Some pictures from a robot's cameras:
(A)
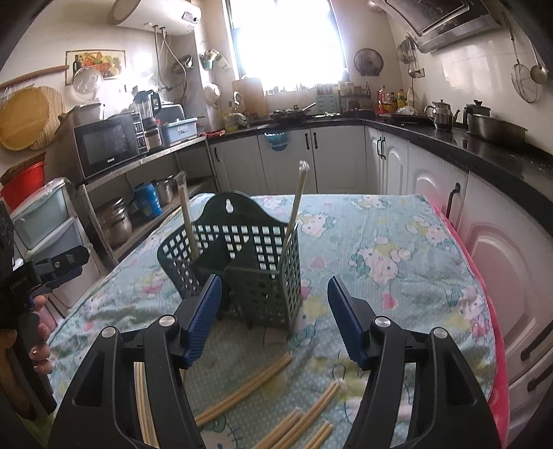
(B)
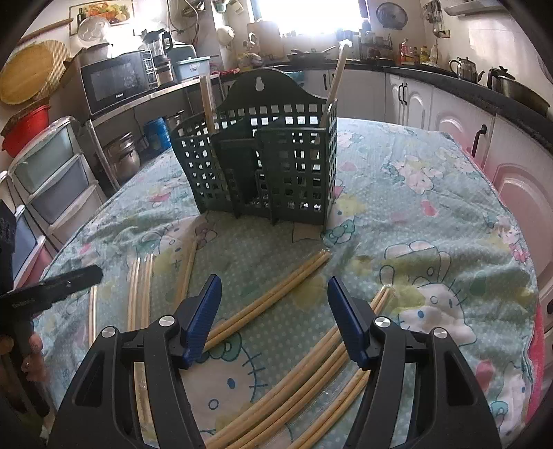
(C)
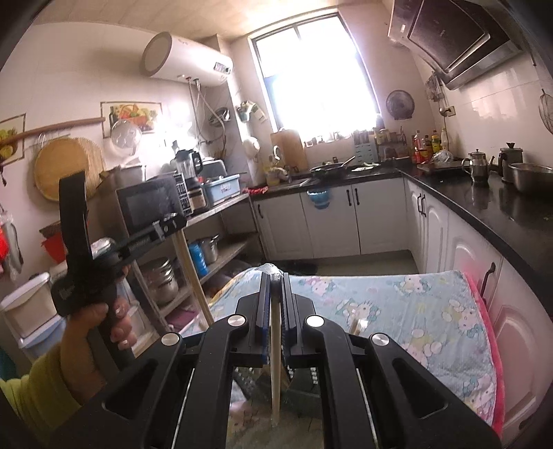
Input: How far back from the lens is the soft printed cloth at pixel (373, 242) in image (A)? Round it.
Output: 38 cm
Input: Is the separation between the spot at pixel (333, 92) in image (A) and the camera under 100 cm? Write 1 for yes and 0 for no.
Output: 0
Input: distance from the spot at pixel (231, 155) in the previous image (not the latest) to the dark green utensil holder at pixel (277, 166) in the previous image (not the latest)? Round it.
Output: 5 cm
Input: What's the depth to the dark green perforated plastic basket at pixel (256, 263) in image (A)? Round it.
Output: 28 cm
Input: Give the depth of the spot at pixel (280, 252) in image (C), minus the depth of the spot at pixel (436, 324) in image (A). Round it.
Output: 173 cm
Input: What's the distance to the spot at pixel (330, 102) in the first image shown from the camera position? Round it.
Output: 172 cm
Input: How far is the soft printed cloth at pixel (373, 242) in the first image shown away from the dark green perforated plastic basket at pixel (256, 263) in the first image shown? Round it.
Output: 24 cm
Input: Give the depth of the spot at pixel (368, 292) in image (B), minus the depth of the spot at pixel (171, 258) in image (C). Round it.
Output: -126 cm
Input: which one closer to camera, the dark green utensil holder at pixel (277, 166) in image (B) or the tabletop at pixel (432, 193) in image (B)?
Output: the dark green utensil holder
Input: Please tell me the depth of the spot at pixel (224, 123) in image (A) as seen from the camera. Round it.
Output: 201 cm
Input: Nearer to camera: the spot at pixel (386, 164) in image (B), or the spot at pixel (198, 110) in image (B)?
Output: the spot at pixel (386, 164) in image (B)
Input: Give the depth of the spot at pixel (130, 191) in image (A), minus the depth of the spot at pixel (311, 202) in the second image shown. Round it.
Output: 105 cm
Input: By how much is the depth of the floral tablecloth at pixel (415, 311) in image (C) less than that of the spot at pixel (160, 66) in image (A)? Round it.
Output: 90 cm
